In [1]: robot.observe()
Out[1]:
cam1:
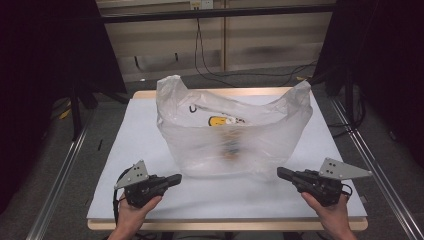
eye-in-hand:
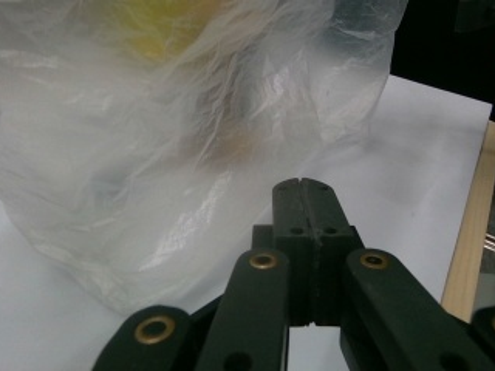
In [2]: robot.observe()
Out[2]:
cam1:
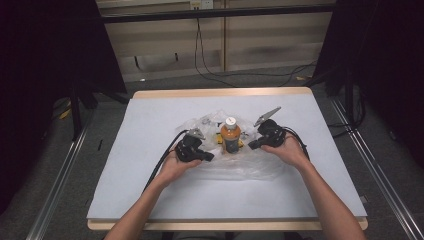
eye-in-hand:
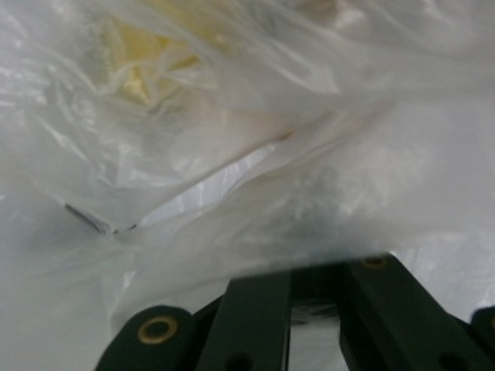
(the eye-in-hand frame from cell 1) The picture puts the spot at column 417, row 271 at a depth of 0.23 meters.
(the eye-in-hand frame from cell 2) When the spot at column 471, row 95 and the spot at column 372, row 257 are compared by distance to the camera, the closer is the spot at column 372, row 257.
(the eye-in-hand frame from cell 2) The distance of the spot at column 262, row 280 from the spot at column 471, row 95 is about 0.15 meters.
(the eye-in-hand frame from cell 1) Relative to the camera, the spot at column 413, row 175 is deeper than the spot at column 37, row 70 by 0.21 meters.
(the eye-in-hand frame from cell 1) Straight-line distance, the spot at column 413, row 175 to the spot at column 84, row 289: 0.29 meters.
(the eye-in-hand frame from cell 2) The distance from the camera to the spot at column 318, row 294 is 0.08 meters.
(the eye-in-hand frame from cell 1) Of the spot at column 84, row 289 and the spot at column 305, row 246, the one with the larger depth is the spot at column 84, row 289.
